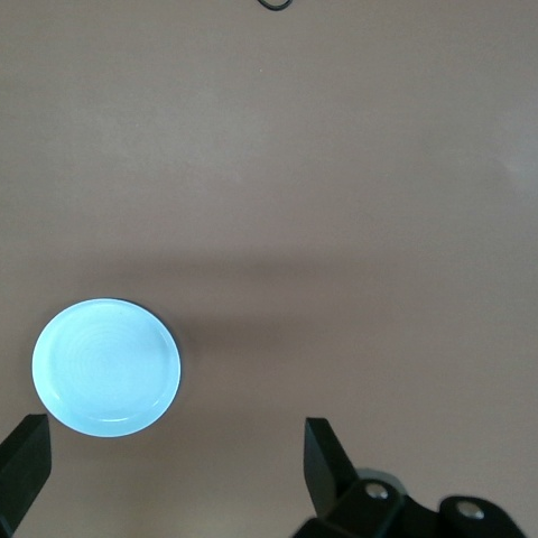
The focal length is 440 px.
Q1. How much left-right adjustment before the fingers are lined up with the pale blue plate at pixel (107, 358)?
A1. Left 11.8 centimetres.

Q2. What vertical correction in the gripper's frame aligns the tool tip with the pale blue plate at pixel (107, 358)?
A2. Down 9.8 centimetres.

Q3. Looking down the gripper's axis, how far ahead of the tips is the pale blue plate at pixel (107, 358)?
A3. 38.7 centimetres.

